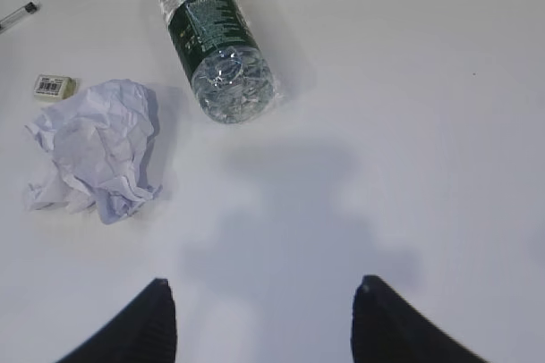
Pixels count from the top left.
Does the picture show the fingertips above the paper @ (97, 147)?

No

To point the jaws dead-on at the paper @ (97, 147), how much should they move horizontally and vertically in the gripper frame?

11.3 cm left, then 2.5 cm down

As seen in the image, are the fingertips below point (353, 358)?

No

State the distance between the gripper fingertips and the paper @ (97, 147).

Roughly 23.8 cm

